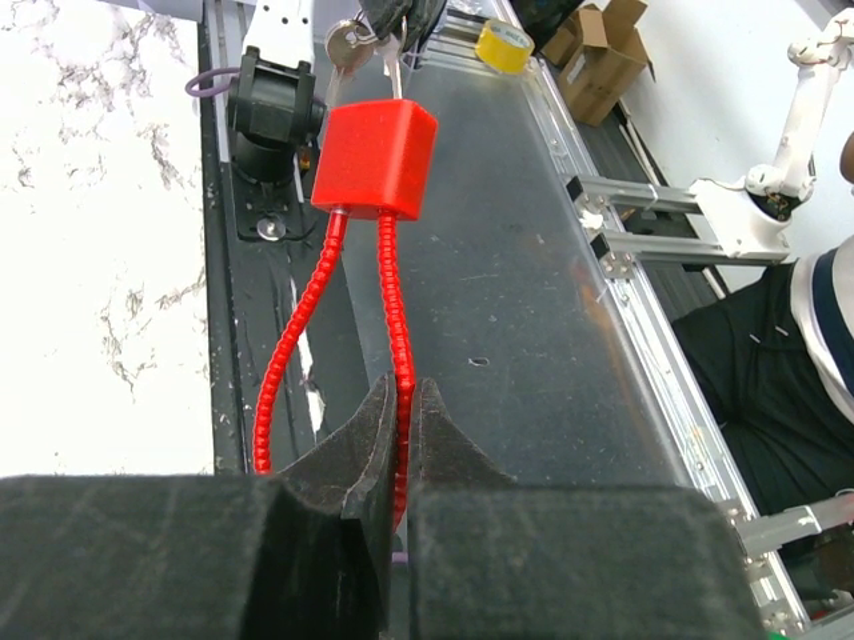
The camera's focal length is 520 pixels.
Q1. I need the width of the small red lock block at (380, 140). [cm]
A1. Approximately 3.2 cm

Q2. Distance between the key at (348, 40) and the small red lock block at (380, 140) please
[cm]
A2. Approximately 3.9 cm

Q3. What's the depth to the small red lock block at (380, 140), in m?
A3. Approximately 0.140 m

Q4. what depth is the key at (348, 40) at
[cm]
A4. Approximately 15.4 cm

